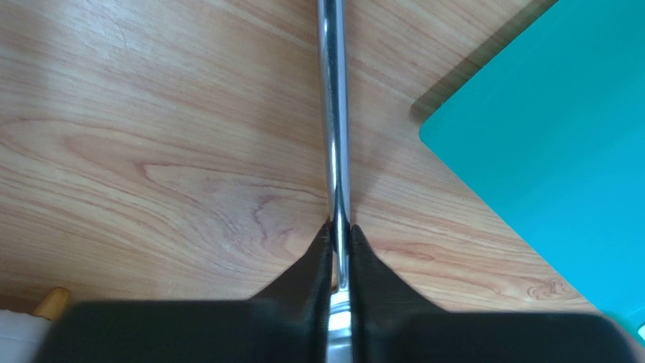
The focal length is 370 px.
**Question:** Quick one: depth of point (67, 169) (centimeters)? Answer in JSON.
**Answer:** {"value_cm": 11.7}

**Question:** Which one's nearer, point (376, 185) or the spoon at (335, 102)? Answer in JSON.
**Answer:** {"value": "spoon at (335, 102)"}

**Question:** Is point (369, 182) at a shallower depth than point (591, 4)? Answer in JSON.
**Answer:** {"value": false}

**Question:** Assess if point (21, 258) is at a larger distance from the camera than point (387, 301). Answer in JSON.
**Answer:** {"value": true}

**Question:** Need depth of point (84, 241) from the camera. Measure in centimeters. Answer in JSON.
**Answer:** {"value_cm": 13.8}

